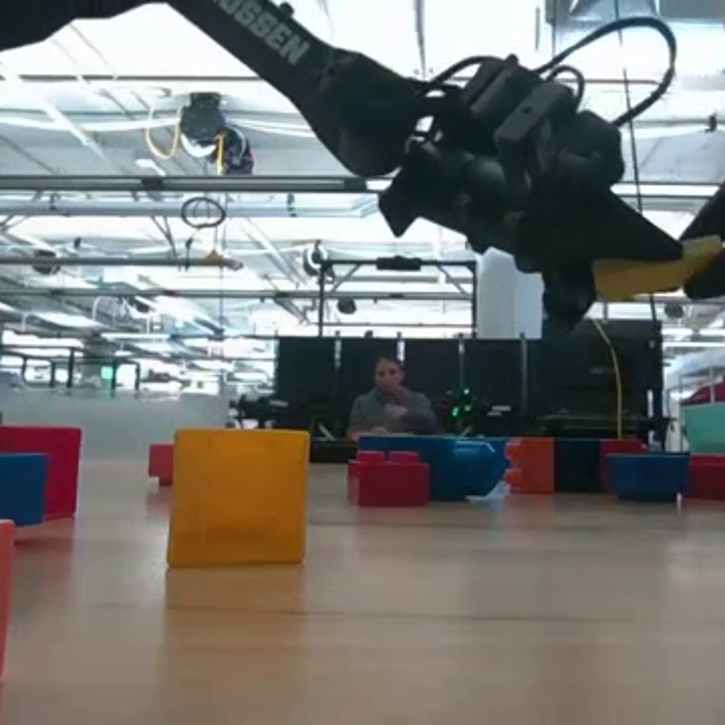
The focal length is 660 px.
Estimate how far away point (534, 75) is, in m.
0.475
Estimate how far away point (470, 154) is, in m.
0.454
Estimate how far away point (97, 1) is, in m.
0.481
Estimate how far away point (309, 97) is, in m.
0.450
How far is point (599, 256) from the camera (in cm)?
42.4
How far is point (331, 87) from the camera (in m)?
0.441
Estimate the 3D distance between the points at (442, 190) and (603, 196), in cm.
11.5
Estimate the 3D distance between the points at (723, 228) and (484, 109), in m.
0.185
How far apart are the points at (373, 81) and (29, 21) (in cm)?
23.9
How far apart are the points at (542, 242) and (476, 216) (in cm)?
4.8
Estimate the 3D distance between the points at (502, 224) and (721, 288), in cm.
13.5
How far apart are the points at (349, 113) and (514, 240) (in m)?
0.143
